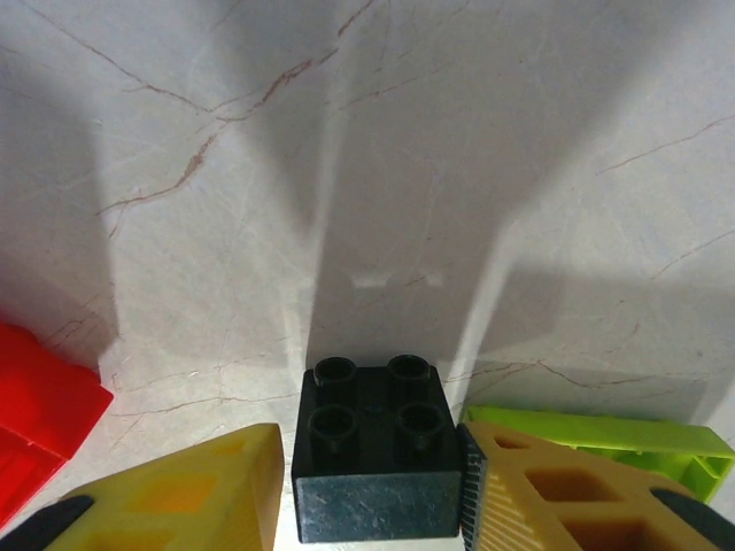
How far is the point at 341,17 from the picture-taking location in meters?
0.078

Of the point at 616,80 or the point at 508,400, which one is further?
the point at 508,400

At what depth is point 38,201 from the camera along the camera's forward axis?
8.9cm

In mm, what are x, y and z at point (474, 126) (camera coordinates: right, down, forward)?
(22, -29, 86)

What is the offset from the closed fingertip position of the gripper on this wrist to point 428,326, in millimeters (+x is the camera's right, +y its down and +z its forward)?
(14, -24, 11)

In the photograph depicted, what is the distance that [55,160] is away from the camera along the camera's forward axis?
0.086 meters

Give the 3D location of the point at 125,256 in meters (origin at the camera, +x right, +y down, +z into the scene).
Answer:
(-0.050, -0.004, 0.094)

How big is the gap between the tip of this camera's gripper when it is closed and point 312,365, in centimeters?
2.4

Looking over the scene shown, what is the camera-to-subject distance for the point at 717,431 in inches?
4.74

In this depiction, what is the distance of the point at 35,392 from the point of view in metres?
0.089

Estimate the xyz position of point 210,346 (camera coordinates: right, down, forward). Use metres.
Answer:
(-0.035, 0.016, 0.104)

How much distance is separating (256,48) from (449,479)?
0.274 ft

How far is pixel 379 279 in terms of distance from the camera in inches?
3.88

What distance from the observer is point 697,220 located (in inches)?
3.75

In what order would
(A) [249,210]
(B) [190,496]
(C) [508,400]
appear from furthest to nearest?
(C) [508,400] → (A) [249,210] → (B) [190,496]

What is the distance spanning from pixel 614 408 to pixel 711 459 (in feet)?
0.079

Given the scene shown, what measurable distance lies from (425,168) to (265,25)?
0.038 m

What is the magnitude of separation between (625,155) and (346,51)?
58mm

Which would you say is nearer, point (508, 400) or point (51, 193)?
point (51, 193)

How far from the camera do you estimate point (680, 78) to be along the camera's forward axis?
8.3 cm

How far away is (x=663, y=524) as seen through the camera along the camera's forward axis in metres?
0.055

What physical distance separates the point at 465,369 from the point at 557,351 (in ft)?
0.073

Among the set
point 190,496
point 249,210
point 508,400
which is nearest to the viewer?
point 190,496

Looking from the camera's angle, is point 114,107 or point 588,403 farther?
point 588,403

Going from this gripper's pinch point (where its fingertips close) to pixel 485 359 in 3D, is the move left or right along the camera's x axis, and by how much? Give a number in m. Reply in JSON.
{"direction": "right", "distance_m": 0.028}

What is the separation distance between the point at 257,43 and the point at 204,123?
0.057 ft

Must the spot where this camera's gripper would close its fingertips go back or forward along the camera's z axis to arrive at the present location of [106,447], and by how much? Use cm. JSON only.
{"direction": "forward", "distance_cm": 2.3}
